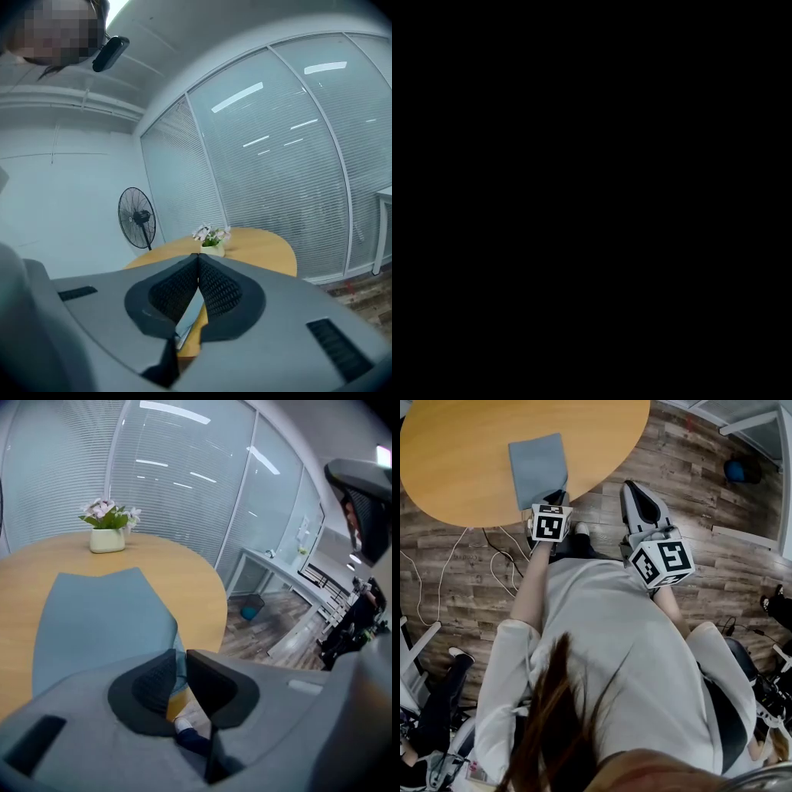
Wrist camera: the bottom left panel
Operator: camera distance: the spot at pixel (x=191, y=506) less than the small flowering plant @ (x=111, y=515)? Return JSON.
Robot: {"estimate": false}
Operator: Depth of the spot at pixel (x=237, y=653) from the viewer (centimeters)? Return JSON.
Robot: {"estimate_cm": 105.5}
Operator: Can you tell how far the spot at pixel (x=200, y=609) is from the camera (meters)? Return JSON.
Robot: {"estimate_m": 0.211}
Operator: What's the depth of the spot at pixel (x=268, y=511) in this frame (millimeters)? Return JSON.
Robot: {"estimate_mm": 1106}
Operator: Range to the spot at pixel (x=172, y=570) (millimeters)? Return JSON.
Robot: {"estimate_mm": 308}
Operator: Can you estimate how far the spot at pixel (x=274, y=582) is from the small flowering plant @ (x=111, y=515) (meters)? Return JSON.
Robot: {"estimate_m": 2.695}
